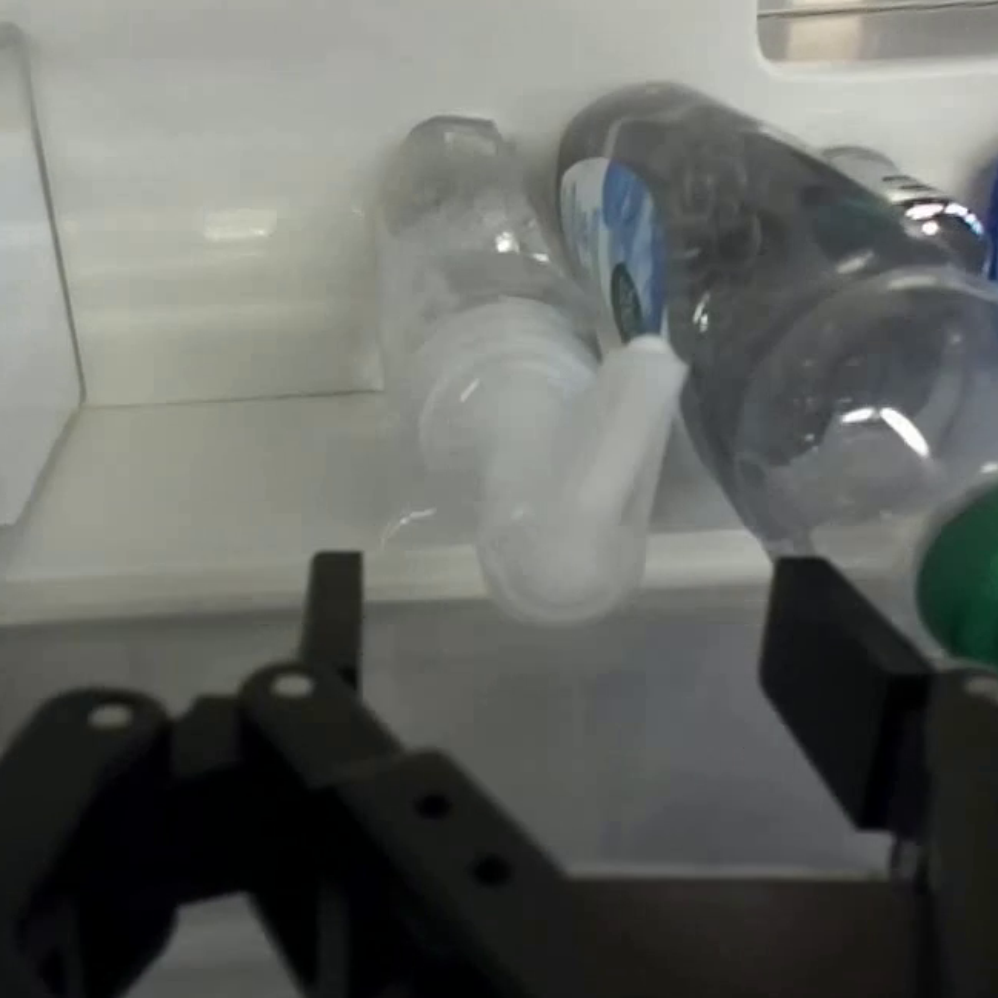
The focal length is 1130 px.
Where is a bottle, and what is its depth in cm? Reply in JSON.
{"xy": [886, 400], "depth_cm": 17.0}
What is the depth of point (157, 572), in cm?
27.5
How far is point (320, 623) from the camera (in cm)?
14.5
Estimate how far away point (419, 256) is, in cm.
25.8
